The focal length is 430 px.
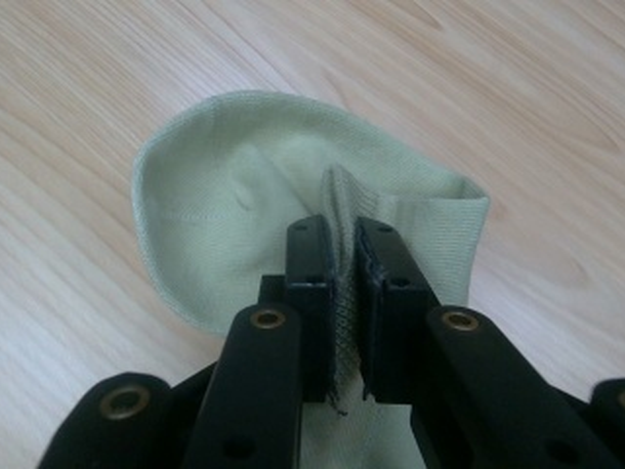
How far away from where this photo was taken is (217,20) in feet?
0.626

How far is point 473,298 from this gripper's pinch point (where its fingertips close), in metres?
0.086

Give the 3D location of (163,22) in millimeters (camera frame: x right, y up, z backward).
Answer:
(-67, 95, -187)

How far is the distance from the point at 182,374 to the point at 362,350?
3.49 inches

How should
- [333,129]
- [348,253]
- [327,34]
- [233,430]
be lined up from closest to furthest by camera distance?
[233,430]
[348,253]
[333,129]
[327,34]

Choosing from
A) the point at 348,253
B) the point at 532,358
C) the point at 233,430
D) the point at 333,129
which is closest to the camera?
the point at 233,430

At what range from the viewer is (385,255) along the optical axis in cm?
8.9

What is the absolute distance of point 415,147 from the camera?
186 millimetres

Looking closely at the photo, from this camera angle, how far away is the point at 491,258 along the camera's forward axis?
17.7cm

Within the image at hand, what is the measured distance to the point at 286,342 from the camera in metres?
0.067

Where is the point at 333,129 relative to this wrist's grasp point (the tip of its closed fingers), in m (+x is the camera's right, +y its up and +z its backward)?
(0.002, 0.041, -0.027)

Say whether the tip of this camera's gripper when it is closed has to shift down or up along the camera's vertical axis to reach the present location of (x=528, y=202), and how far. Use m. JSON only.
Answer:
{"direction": "up", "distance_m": 0.020}

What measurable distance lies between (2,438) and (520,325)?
7.62 inches

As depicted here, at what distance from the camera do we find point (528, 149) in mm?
193

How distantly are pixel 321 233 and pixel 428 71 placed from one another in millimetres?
134

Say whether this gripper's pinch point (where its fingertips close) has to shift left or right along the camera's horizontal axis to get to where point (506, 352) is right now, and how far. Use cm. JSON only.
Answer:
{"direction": "right", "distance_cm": 2.5}

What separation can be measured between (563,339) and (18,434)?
20.5cm

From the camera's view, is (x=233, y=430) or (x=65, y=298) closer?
(x=233, y=430)

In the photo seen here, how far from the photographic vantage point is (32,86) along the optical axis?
17.2cm

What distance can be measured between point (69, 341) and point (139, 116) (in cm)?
9.3

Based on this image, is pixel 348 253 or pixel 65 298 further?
pixel 65 298

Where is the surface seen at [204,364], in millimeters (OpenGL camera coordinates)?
(-39, -47, -153)

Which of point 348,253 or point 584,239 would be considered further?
point 584,239

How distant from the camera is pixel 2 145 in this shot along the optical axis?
6.48 inches

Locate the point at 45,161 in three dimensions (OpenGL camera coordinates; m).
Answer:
(-0.107, 0.029, -0.165)

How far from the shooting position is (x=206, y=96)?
180 mm
